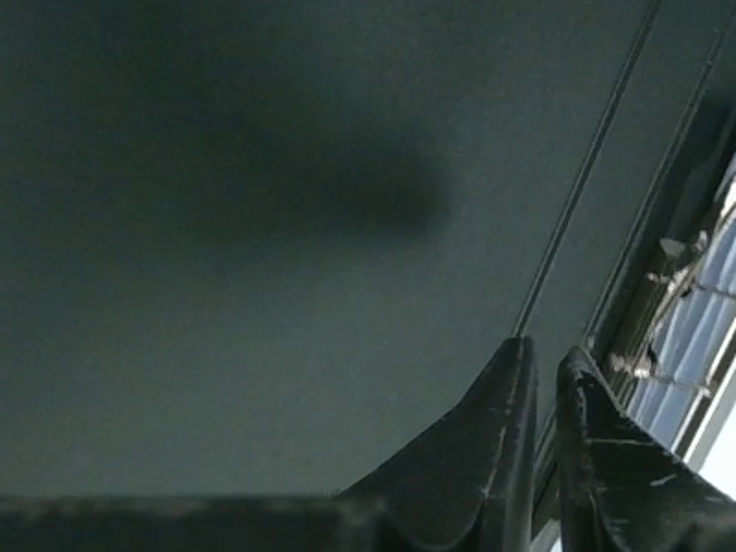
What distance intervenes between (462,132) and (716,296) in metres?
0.080

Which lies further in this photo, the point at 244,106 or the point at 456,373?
the point at 456,373

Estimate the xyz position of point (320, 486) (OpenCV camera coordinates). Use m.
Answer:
(-0.010, 0.050, 0.195)

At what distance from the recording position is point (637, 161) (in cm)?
17.7

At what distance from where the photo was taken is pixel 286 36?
0.480 ft

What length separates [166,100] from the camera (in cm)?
14.7

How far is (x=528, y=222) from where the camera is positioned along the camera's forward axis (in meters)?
0.177

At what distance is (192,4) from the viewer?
0.141m

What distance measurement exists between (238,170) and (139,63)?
0.025m

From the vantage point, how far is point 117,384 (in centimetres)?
17.0

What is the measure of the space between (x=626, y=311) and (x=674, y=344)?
0.051 ft

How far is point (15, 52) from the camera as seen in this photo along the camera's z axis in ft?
0.454

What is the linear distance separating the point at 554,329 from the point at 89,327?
0.101 meters

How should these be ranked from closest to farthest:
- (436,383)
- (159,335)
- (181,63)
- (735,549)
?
(735,549) → (181,63) → (159,335) → (436,383)

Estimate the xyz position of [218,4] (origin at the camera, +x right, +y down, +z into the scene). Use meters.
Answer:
(-0.024, -0.046, 0.142)

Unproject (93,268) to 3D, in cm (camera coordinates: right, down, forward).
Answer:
(-4.8, -0.1, 15.8)

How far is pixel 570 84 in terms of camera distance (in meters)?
0.164

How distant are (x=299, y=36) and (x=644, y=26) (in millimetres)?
73

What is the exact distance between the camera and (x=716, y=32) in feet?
0.546

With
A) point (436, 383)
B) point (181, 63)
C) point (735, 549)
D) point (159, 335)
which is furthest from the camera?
point (436, 383)

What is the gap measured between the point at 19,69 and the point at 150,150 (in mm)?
23

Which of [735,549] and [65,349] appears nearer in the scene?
[735,549]

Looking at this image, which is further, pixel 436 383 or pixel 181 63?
pixel 436 383
